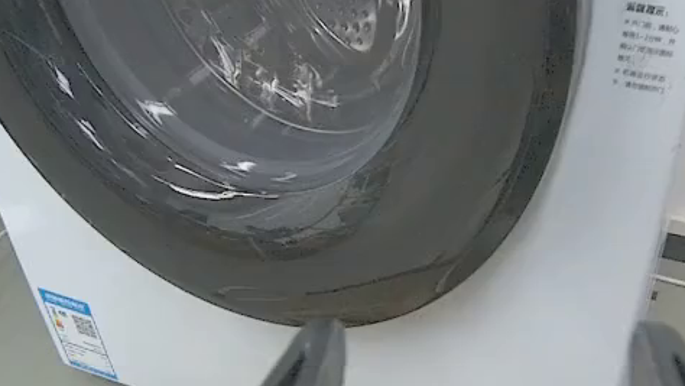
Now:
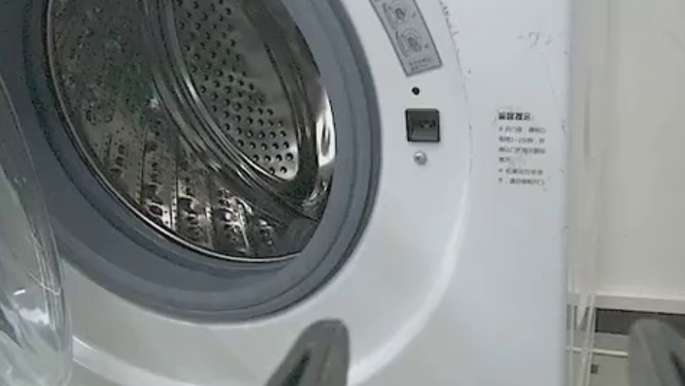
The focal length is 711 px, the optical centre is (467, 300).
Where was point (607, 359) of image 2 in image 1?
[668, 286]
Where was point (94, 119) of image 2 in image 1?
out of view
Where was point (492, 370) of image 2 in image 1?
[565, 287]
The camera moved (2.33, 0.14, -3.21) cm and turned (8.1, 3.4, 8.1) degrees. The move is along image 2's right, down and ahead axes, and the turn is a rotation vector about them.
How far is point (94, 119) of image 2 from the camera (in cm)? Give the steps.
Same point in image 1: out of view, so can't triangulate
Depth ≈ 65.5 cm
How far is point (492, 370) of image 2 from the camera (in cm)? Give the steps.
Same point in image 1: (565, 287)
Lens distortion: small
Without the rotation = (565, 287) rotated by (-8.1, -3.4, -8.1) degrees = (527, 377)
Parallax in x = 527 - 492 = 35 px
Pixels from centre = 527 - 467 = 60 px
Depth = (focal length · move right - pixels from centre · move ahead) / parallax = (711 · 2.33 - 60 · (-3.21)) / 35 = (1656.63 - (-192.6)) / 35 = 1849.23 / 35 = 52.8 cm
